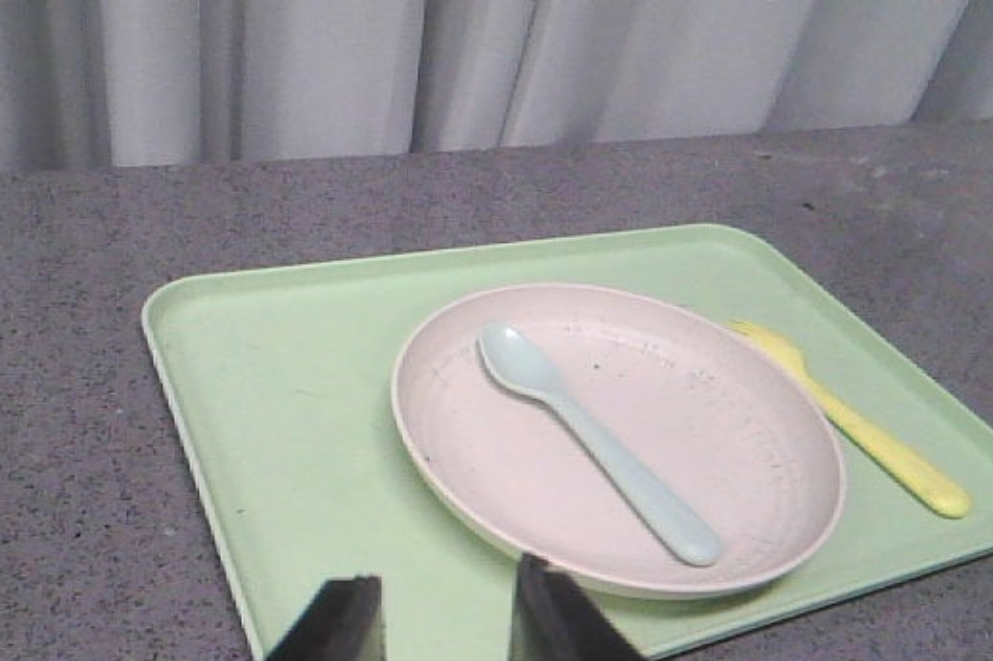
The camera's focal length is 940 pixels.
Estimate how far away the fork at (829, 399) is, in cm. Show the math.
True span ≈ 15.6 cm
Edge pixels: (738, 320), (965, 515)
Span in pixels = √((965 - 738)² + (515 - 320)²) = 299 px
Distance from the camera = focal length · true span / span in pixels = 940 · 15.6 / 299 = 49.0 cm
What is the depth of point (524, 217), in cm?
59.7
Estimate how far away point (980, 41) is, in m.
0.81
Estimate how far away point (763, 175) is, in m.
0.70
